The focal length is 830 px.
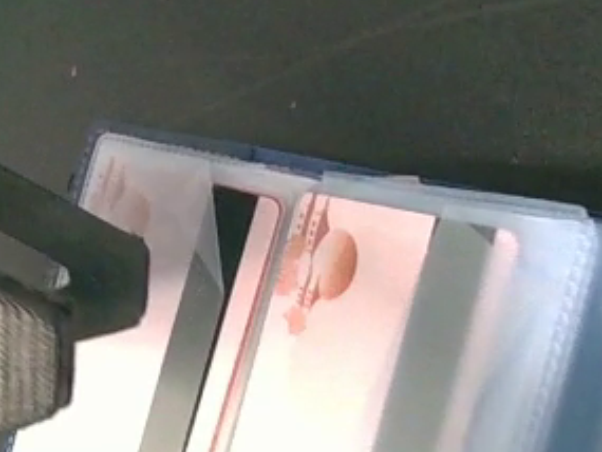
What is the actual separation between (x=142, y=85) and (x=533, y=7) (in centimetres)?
9.9

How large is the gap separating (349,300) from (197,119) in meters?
0.069

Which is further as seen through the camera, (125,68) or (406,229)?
(125,68)

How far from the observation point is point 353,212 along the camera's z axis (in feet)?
0.492

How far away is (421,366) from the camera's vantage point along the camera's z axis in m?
0.129

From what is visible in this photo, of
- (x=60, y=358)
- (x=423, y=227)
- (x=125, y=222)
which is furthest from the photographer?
(x=125, y=222)

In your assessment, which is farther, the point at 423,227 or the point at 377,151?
the point at 377,151

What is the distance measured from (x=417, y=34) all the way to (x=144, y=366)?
0.088m

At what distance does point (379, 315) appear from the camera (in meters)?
0.139

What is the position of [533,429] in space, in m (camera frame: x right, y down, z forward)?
(0.031, 0.028, 0.112)

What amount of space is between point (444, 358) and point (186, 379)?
0.063 metres

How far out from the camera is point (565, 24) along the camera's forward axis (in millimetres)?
145

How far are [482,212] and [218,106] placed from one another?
80 mm

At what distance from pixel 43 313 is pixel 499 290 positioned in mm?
64

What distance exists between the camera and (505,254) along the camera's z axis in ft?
0.404

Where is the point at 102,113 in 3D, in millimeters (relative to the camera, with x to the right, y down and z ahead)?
(-51, -29, 213)

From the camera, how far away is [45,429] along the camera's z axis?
192 mm

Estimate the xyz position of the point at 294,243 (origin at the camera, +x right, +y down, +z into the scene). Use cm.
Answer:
(-0.1, 0.4, 15.8)

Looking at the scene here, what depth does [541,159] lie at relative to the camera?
0.143 m

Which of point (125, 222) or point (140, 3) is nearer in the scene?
point (125, 222)

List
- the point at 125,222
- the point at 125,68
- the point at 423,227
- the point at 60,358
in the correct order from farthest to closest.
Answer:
the point at 125,68
the point at 125,222
the point at 423,227
the point at 60,358

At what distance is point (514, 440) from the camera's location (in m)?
0.115

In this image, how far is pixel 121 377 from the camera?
0.179 m
